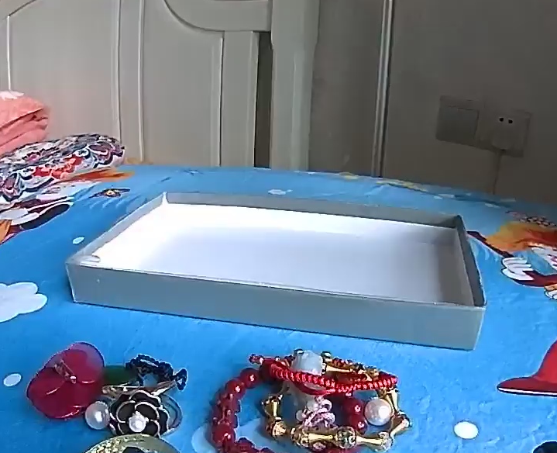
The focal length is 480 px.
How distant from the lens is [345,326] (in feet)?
0.966

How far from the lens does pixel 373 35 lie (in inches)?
35.61

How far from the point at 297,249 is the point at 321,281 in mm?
59

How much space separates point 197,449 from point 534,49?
0.881 metres

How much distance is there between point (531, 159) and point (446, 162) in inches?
6.76

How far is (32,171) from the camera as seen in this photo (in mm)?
834

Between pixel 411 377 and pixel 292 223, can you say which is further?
pixel 292 223

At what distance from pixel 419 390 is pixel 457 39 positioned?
0.790 metres

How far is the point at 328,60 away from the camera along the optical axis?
962mm

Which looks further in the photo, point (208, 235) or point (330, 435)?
point (208, 235)

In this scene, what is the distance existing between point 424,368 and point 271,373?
0.317 ft

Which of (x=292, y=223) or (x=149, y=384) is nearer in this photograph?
(x=149, y=384)

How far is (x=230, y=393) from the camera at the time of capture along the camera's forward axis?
23.5 cm

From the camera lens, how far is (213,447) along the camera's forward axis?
0.696ft

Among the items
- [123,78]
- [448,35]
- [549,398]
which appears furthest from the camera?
[123,78]

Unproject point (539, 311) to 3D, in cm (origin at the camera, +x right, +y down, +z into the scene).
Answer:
(20.1, 6.0, 32.6)

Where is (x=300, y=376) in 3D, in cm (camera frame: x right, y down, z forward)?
(1.0, 7.1, 22.0)

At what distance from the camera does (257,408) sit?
238mm

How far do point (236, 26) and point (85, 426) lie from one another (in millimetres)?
926

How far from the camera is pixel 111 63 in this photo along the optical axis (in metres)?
1.169

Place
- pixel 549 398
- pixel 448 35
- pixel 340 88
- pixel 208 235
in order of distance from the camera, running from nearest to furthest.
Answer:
pixel 549 398 < pixel 208 235 < pixel 448 35 < pixel 340 88

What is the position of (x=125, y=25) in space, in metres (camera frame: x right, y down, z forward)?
(-0.398, -0.528, 1.115)

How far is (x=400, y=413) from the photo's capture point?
0.712 ft
